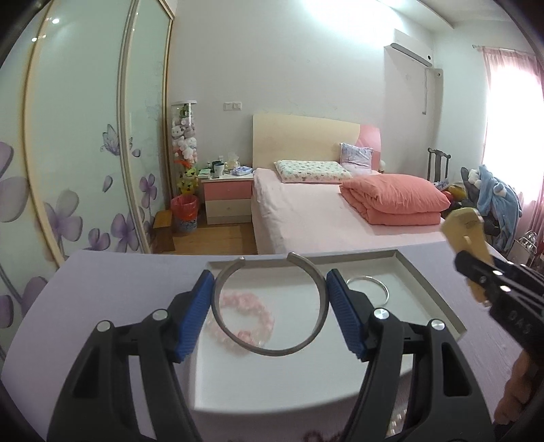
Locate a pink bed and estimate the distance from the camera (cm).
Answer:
[323, 218], 120.5 cm

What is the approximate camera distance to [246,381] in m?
0.164

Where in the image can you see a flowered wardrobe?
(85,153)

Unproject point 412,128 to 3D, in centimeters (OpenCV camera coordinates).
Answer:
(193.4, -128.2, 215.5)

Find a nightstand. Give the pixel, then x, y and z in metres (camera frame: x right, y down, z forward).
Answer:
[228, 197], at (-0.388, -0.220, 1.863)

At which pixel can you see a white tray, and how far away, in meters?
(317, 374), 0.173 meters

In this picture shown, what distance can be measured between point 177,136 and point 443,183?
293.8 centimetres

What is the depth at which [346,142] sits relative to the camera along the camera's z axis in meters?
2.072

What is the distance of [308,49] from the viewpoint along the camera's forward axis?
1.621m

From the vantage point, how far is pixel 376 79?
1.834 m

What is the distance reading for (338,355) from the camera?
0.631ft

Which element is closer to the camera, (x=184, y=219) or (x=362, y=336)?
(x=362, y=336)

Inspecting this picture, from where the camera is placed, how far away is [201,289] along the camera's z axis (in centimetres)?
9.6

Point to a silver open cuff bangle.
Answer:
(269, 349)

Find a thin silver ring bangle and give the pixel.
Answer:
(380,283)

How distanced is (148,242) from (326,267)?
1.544 meters

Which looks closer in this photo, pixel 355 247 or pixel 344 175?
pixel 355 247

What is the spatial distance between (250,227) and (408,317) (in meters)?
1.749

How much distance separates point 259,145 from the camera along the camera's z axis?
1.963 metres

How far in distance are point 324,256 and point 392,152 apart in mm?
2643

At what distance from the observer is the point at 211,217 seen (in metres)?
1.922

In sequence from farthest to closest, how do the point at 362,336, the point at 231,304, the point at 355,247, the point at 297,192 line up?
the point at 297,192 > the point at 355,247 > the point at 231,304 > the point at 362,336

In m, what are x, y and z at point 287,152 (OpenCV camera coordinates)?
(0.169, -0.700, 2.037)
